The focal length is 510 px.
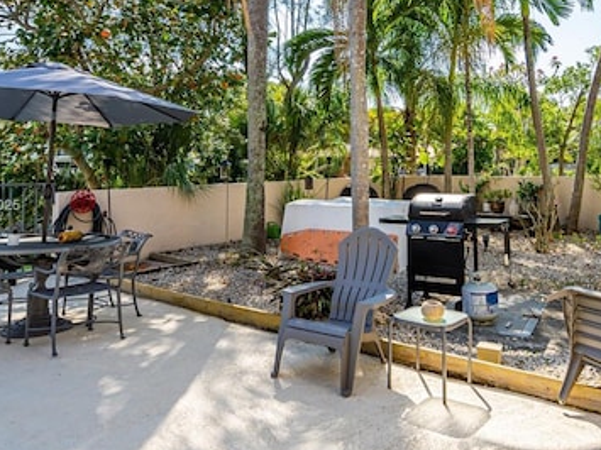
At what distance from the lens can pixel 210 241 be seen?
9.44 metres

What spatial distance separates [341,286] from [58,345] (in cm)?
251

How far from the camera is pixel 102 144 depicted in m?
8.86

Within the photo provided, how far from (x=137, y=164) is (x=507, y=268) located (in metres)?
6.36

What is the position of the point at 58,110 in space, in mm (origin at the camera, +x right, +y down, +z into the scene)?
(-2583, -1241, 5692)

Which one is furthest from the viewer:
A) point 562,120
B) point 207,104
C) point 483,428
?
point 562,120

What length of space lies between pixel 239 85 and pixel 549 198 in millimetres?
6625

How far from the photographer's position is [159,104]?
517cm

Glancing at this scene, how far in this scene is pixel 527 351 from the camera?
406cm

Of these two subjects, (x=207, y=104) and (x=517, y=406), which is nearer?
(x=517, y=406)

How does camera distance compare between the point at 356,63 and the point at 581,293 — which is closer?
the point at 581,293

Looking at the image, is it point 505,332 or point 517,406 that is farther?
point 505,332

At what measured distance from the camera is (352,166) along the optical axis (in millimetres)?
5276

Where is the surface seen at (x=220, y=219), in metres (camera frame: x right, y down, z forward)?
(-1.45, -0.12, 9.64)

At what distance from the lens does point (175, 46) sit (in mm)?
9368

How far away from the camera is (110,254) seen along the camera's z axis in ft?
16.0

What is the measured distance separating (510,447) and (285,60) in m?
11.4

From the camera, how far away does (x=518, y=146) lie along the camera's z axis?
1584 centimetres

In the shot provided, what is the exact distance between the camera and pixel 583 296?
9.96ft

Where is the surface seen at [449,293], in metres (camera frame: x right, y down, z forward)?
(1.49, 0.68, 4.97)

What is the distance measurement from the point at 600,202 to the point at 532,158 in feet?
19.3

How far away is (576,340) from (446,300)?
7.66ft

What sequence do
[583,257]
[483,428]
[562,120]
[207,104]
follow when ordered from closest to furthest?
[483,428] < [583,257] < [207,104] < [562,120]
